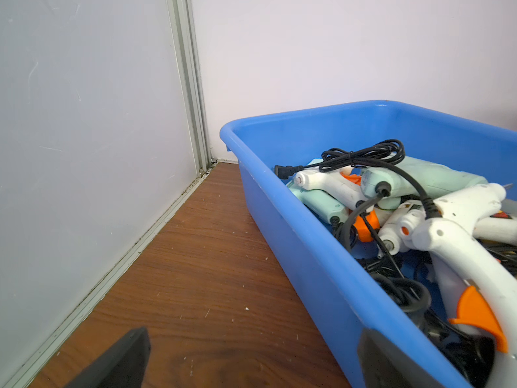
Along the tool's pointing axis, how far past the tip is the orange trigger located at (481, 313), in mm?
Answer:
43 mm.
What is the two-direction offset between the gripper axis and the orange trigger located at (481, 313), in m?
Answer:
Right: 0.162 m, then down: 0.042 m.
